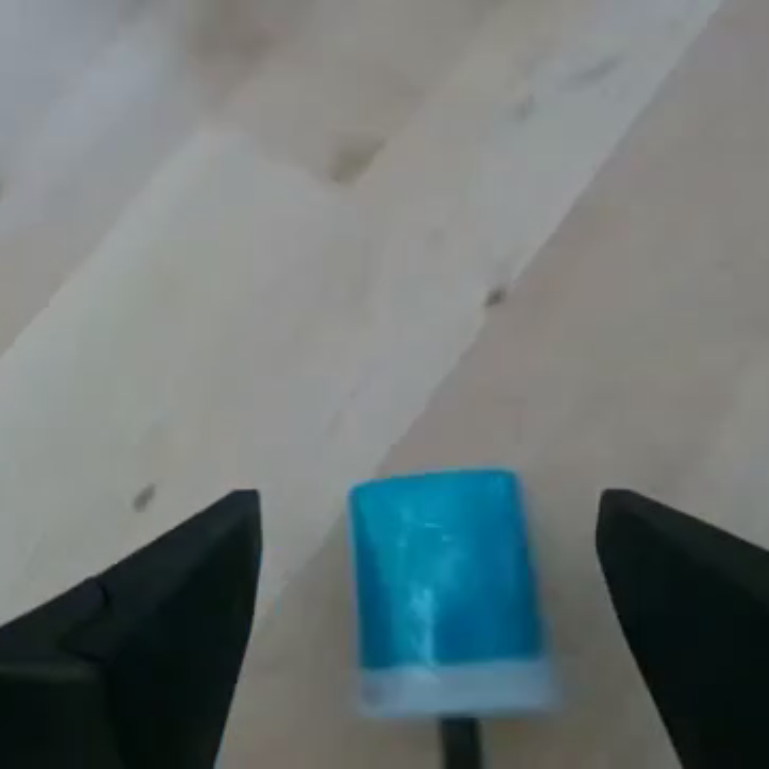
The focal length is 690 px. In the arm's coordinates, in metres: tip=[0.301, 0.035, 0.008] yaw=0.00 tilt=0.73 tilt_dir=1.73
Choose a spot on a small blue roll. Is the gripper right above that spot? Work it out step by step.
Small blue roll: pixel (449, 582)
Where the gripper would land: (426, 513)
Error right in the picture ≈ 0.004 m
Error up in the picture ≈ -0.011 m
Picture right, in the arm's axes = (cos(yaw), sin(yaw)) = (cos(0.00), sin(0.00)) = (1.000, 0.000)
Picture up, in the arm's axes = (-sin(yaw), cos(yaw)) = (0.000, 1.000)
Move = error right × picture right + error up × picture up = 0.004 × (1.000, 0.000) + (-0.011) × (0.000, 1.000) = (0.004, -0.011) m
New position = tip + move = (0.301, 0.035) + (0.004, -0.011) = (0.305, 0.024) m
Length of the move = √(0.004² + (-0.011)²) = 0.012 m
Lined up (within 0.02 m)? 0.012 < 0.02, so yes
